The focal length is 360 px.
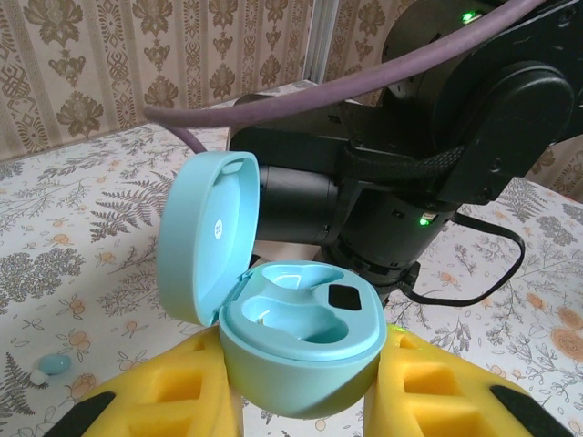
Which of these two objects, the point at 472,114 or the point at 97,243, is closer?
the point at 472,114

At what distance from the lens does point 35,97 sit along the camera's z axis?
486 millimetres

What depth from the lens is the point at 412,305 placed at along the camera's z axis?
38.5cm

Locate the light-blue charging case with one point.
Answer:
[301, 331]

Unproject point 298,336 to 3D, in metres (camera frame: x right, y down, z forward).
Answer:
(0.001, 0.027, 0.083)

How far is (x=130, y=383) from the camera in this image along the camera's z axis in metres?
0.07

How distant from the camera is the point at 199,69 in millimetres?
665

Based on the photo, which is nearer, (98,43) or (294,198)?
(294,198)

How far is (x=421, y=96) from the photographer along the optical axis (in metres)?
0.14

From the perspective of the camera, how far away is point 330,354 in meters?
0.07

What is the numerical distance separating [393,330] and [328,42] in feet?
2.94

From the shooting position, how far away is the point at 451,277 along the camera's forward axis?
42.8 centimetres

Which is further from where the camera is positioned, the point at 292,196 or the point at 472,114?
the point at 292,196

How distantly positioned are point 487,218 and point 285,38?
1.897 ft

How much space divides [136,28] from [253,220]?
1.868ft

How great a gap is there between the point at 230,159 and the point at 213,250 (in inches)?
0.99

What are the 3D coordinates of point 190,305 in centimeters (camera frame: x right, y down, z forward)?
(-2.0, 1.7, 6.8)

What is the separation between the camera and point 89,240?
38.6cm
